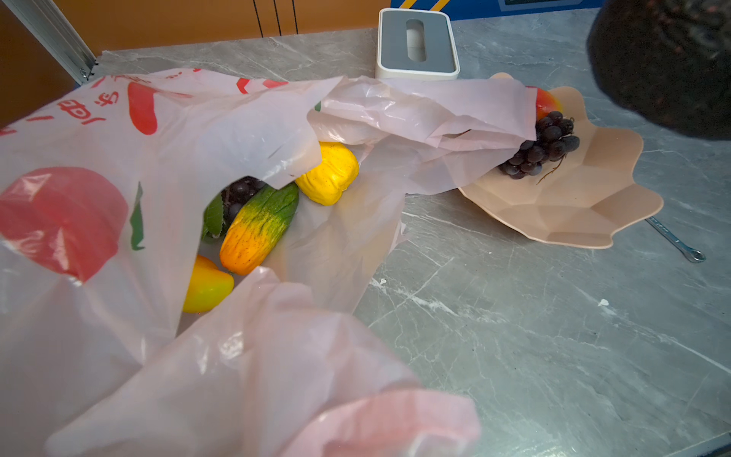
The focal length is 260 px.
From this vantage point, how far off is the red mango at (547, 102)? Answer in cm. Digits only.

33.5

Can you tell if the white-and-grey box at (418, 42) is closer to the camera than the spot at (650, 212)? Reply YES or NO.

NO

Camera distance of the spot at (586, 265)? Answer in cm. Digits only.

30.9

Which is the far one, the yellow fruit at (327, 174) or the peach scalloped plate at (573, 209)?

peach scalloped plate

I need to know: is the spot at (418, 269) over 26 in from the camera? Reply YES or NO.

NO

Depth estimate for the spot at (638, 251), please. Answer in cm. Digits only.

32.1

